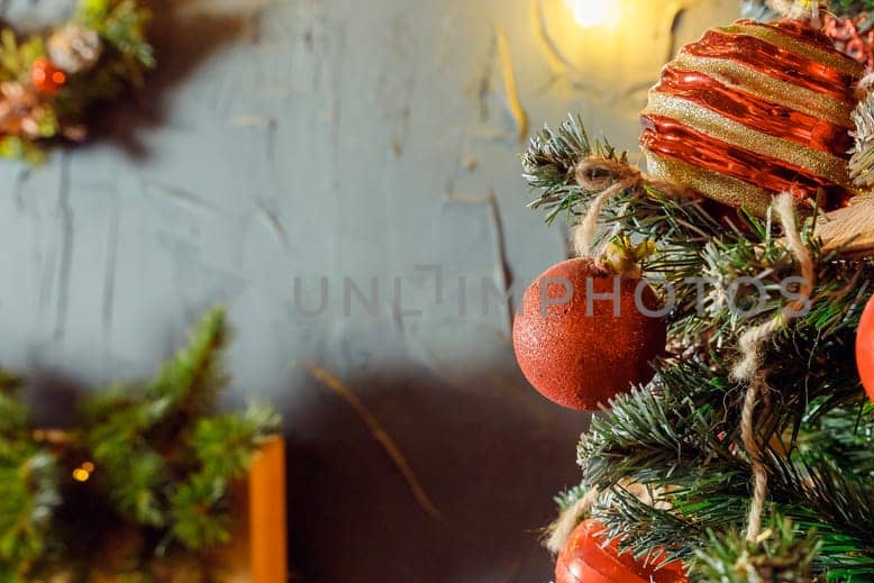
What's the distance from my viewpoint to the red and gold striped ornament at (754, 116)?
37 cm
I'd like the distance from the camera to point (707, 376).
40 cm
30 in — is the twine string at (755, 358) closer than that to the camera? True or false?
true
